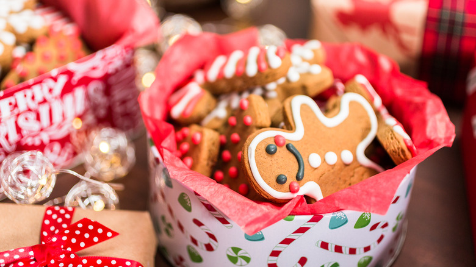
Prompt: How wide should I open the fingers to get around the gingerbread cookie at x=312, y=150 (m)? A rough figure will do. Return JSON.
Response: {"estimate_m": 0.07}

